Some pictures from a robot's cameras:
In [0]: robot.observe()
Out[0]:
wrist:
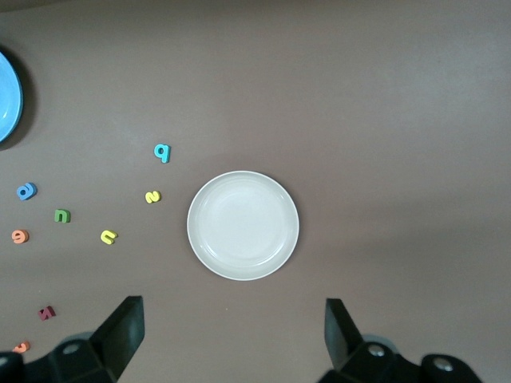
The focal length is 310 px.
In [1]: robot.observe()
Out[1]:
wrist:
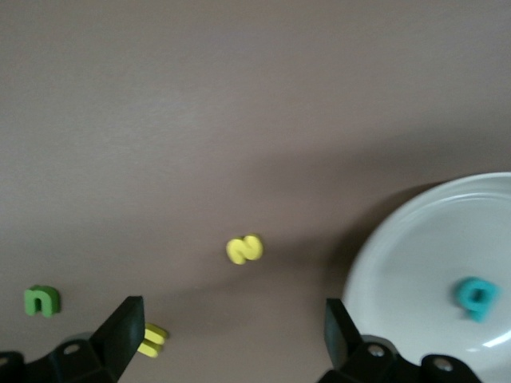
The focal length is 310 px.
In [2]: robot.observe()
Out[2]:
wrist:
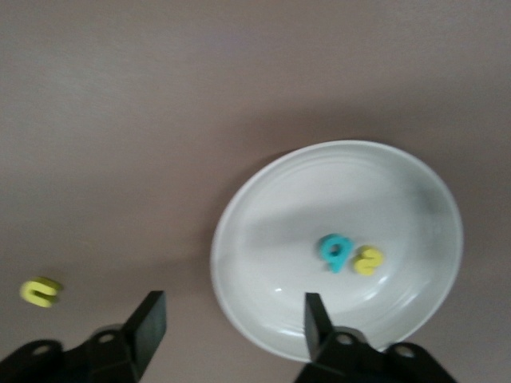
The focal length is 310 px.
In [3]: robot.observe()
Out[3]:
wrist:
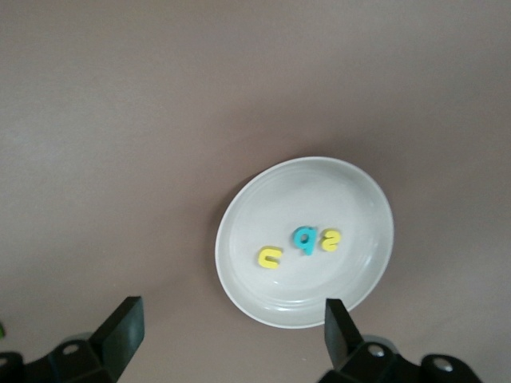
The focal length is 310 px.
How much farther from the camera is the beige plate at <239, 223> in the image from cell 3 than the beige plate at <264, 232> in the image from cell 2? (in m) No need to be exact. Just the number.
0.07

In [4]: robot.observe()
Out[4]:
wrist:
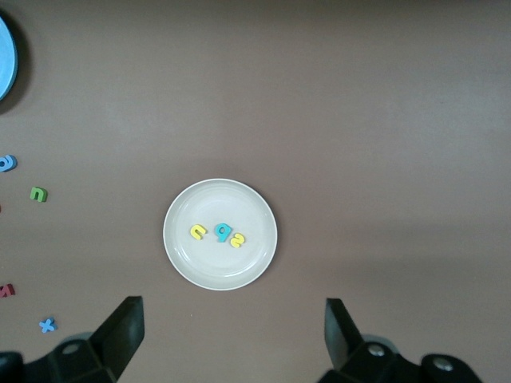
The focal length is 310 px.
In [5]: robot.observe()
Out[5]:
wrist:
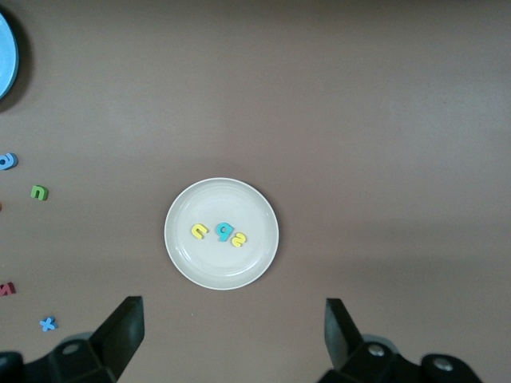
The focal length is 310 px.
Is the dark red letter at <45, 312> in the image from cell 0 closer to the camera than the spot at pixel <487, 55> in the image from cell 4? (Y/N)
N

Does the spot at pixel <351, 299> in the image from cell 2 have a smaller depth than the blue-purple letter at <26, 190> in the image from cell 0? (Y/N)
Y

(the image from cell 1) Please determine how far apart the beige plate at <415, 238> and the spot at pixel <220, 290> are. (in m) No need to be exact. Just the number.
0.15

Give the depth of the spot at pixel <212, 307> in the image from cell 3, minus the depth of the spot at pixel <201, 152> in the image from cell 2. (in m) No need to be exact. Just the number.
0.12

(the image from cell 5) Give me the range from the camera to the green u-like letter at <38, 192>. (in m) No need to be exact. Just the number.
0.56

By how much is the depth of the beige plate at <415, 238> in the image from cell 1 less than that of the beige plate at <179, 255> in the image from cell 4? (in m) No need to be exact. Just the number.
0.33

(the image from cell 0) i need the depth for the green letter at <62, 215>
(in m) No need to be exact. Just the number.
0.58

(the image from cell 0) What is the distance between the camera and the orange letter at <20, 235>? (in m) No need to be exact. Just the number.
0.59

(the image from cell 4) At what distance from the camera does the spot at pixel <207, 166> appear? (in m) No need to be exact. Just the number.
0.55

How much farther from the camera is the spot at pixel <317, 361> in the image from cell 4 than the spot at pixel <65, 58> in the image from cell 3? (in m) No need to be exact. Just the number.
0.31

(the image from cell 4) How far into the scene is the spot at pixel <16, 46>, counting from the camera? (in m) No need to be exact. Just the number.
0.54

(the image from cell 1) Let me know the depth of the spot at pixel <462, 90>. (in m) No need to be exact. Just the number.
0.21

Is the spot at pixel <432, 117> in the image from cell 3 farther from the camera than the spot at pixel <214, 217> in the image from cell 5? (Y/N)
N

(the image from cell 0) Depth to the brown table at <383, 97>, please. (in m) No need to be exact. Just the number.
0.54

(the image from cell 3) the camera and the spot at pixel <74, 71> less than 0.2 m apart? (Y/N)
N

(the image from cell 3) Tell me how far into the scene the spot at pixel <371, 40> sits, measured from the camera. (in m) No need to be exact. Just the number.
0.31

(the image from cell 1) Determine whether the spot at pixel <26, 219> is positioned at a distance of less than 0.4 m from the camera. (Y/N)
Y

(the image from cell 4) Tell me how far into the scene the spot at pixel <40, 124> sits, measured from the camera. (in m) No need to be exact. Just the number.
0.55

